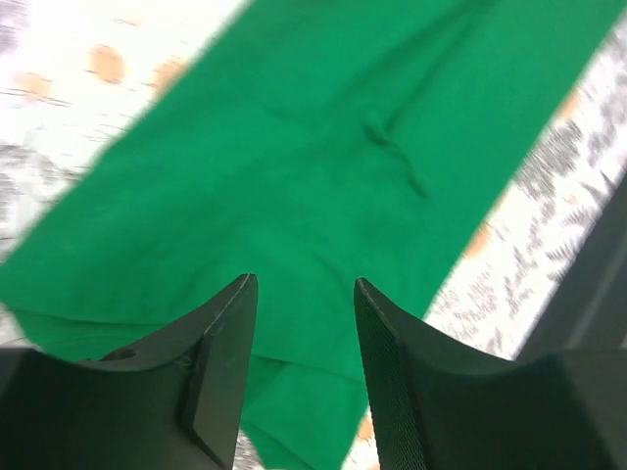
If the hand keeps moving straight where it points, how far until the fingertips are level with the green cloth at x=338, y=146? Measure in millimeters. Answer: 130 mm.
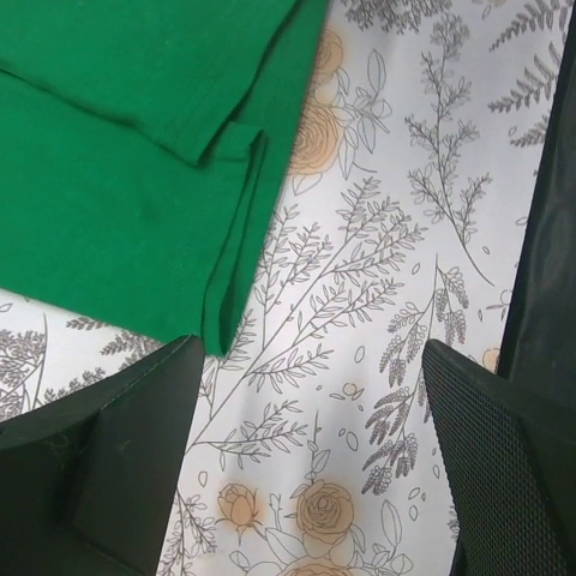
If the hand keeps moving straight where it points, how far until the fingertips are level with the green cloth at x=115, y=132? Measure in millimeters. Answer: 115 mm.
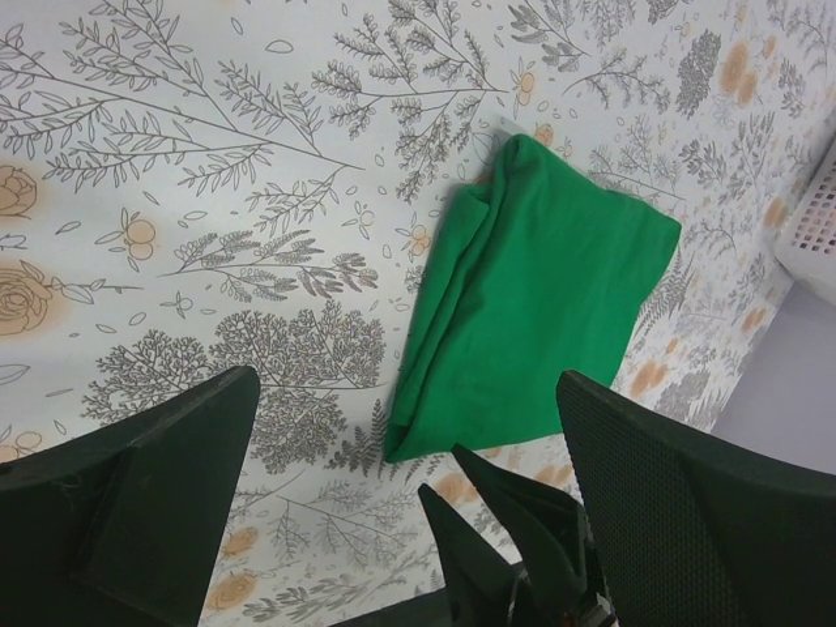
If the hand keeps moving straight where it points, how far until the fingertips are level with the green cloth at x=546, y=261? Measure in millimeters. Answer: 156 mm.
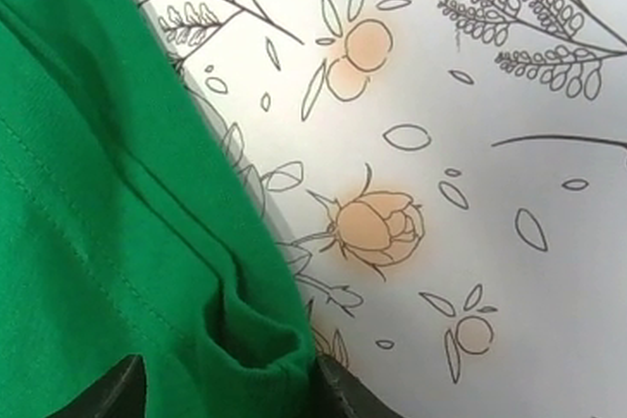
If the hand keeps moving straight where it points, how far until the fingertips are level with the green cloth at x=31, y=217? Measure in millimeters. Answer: 32 mm.
